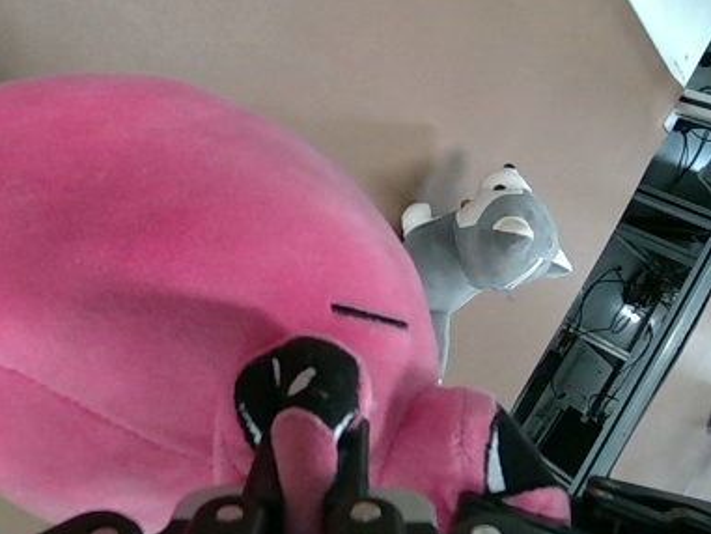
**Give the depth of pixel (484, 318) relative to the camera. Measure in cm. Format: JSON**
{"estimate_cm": 102.1}

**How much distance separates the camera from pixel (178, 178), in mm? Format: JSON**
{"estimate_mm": 195}

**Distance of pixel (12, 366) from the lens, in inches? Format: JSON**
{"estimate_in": 6.7}

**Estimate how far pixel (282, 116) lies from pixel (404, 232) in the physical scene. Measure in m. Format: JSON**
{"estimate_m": 0.225}

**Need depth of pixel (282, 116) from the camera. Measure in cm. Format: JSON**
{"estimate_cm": 65.0}

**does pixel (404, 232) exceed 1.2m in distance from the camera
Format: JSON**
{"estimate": false}

